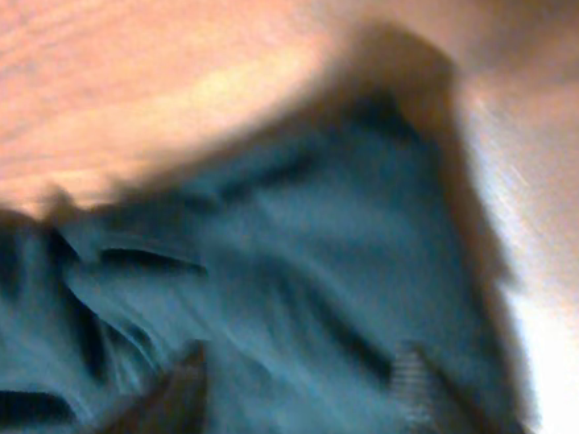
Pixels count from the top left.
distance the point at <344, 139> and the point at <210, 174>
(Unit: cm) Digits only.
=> 6.3
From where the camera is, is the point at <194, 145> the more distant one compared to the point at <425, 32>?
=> Yes.
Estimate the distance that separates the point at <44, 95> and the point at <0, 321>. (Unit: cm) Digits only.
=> 12.0
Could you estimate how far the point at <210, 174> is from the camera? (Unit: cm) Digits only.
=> 17.7
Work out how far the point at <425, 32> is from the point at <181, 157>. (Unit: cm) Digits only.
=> 10.5
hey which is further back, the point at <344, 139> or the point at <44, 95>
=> point at <44, 95>
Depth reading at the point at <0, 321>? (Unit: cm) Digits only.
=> 22.4
